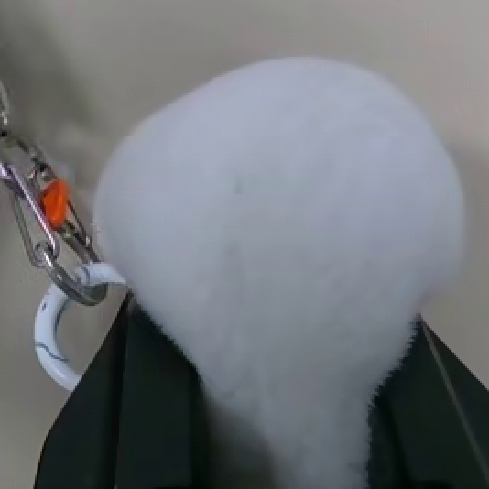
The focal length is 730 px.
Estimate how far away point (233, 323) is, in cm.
6.5
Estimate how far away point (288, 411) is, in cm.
6.5
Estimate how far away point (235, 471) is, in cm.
6.6
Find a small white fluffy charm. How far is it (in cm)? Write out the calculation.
Position in the image: (279, 215)
Edges: (229, 74), (367, 447)
Span in pixels = sqrt((367 - 229)**2 + (447 - 74)**2) = 398 px
Actual span ~ 3.9 cm
Depth = focal length * actual span / span in pixels = 730 * 3.9 / 398 = 7.2 cm
